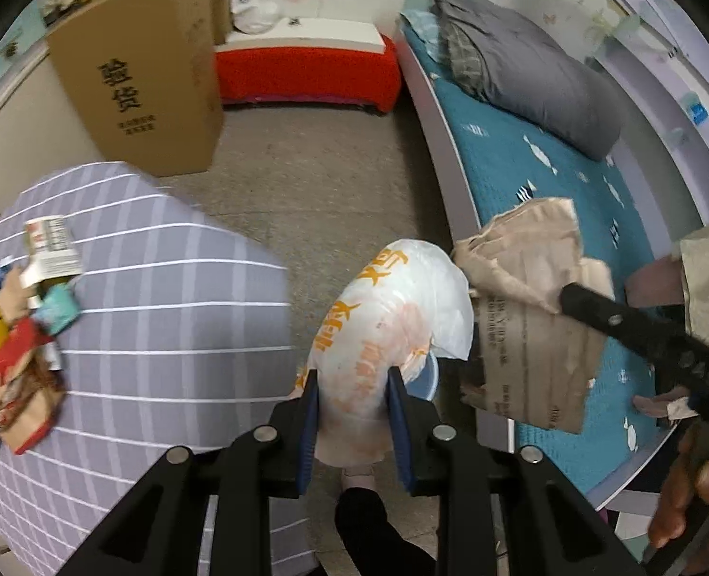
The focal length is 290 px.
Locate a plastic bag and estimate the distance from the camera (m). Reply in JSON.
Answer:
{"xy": [388, 329], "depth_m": 0.119}

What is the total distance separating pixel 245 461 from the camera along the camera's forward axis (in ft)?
0.206

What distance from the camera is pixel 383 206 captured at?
1.094 m

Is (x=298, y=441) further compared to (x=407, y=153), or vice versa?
(x=407, y=153)

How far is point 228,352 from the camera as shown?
0.587 ft

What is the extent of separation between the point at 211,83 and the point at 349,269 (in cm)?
89.9

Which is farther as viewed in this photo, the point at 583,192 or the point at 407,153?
the point at 407,153

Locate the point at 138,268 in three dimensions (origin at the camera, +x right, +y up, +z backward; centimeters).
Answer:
(-16.8, 1.8, -18.2)

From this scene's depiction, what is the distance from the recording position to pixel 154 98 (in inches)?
24.18

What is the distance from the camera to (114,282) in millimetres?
175

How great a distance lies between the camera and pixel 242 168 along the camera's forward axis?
3.396 ft

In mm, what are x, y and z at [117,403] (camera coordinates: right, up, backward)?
(-174, -82, -149)

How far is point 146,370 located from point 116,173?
200 millimetres

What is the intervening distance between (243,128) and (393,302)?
1.318 m

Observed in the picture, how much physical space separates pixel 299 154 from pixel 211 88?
0.475m

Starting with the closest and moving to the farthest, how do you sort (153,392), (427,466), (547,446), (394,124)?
(427,466) < (153,392) < (547,446) < (394,124)

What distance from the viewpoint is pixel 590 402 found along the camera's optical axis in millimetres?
531

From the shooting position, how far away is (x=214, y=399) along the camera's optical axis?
16.8 cm
